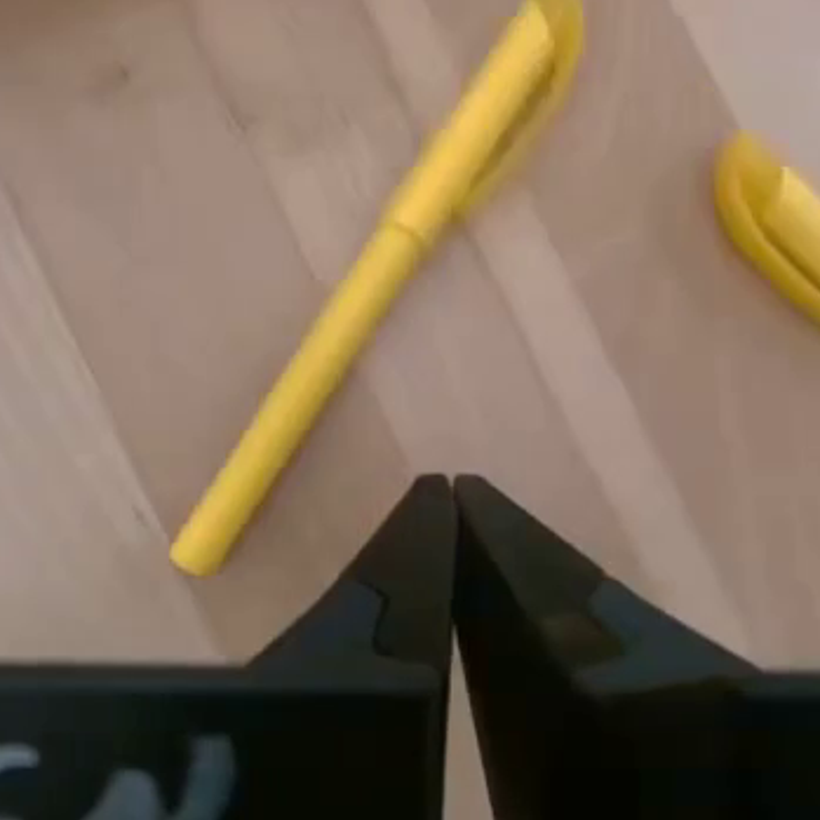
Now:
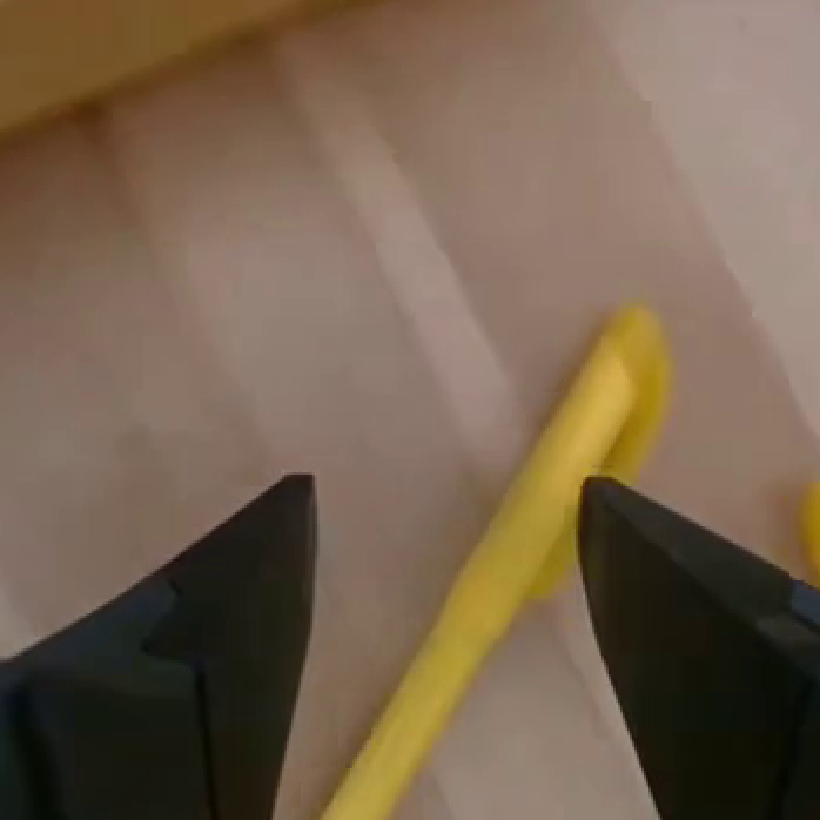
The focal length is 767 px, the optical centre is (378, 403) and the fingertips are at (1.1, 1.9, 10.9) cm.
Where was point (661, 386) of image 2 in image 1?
[576, 34]
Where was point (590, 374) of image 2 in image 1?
[515, 22]
